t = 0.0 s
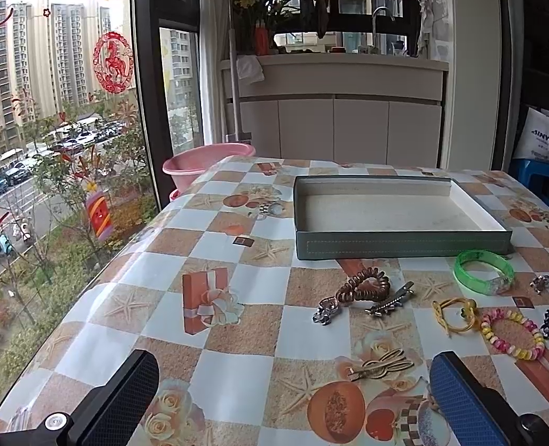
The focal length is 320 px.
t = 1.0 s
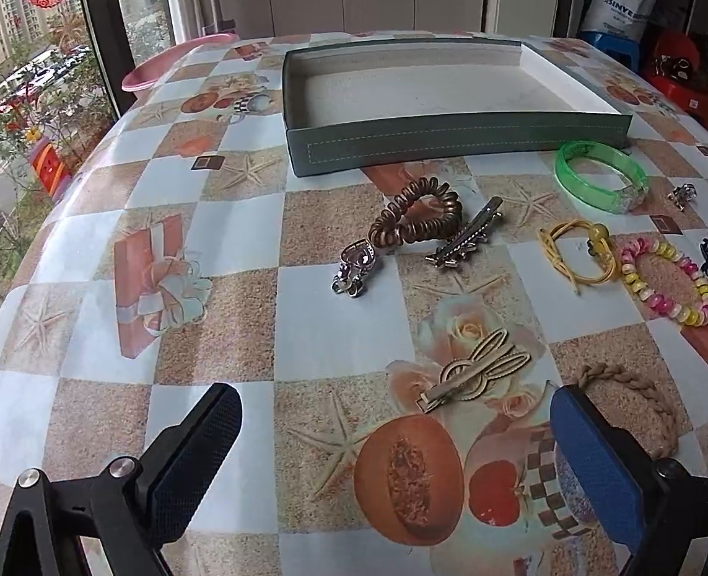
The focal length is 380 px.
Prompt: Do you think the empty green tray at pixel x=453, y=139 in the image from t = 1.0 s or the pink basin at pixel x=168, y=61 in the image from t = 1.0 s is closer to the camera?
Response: The empty green tray

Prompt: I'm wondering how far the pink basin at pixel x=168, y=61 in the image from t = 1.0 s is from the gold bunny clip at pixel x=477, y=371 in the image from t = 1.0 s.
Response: 1.36 m

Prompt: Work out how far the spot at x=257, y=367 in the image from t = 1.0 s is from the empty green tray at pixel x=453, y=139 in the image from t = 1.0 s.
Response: 0.20 m

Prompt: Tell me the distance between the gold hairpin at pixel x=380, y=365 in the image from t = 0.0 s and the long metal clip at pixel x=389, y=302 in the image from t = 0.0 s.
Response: 0.08 m

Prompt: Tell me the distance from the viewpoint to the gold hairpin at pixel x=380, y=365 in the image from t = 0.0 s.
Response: 0.23 m

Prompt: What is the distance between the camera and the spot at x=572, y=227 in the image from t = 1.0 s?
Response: 0.21 m

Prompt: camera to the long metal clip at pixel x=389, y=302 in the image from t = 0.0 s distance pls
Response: 0.29 m

